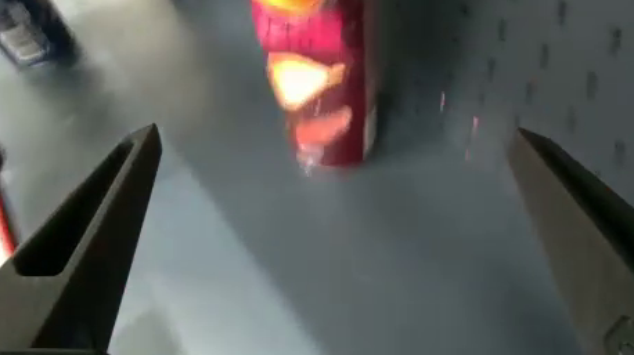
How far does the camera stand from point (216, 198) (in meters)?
0.334

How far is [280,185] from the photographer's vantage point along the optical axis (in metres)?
0.335

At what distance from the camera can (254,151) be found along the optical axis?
0.353 metres

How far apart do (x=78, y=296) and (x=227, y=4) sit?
16.55 inches

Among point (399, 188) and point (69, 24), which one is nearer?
point (399, 188)

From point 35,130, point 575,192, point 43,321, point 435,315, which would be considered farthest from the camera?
point 35,130

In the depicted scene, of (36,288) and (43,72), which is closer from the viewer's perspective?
(36,288)

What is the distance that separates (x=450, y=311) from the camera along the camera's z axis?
27.9cm

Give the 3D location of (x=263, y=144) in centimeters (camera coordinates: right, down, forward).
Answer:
(-4.2, -2.6, 35.4)

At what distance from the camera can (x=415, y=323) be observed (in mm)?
277

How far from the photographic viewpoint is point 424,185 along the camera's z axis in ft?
1.058

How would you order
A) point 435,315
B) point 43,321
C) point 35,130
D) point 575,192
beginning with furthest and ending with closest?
point 35,130 → point 435,315 → point 575,192 → point 43,321

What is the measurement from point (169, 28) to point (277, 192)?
22.7 cm

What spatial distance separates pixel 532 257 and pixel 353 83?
0.158 meters

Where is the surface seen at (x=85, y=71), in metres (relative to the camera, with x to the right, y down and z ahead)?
(-0.223, -0.102, 0.422)

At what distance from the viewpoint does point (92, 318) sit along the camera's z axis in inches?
3.26

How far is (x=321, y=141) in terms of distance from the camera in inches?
12.30

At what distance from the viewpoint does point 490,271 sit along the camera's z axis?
0.948 ft

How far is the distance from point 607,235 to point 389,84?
0.290 m

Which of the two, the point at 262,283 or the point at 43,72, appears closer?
the point at 262,283

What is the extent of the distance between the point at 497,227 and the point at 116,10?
429mm

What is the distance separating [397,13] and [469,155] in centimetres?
11.2

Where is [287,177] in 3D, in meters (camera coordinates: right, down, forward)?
(-0.022, 0.000, 0.338)
